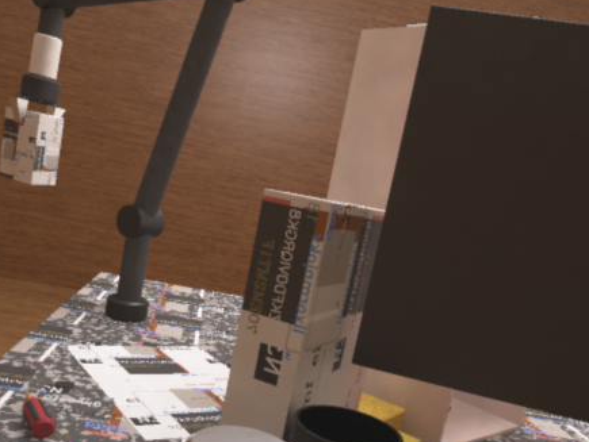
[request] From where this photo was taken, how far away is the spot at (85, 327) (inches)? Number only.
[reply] 36.6
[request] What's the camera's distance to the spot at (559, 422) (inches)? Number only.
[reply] 37.0
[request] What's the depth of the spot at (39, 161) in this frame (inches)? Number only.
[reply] 45.0
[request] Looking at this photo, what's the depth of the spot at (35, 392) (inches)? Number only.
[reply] 25.5
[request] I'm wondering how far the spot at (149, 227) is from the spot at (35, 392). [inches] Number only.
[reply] 16.1
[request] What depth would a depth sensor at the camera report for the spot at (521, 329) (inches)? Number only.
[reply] 20.8
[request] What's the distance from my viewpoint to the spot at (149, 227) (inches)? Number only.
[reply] 39.9
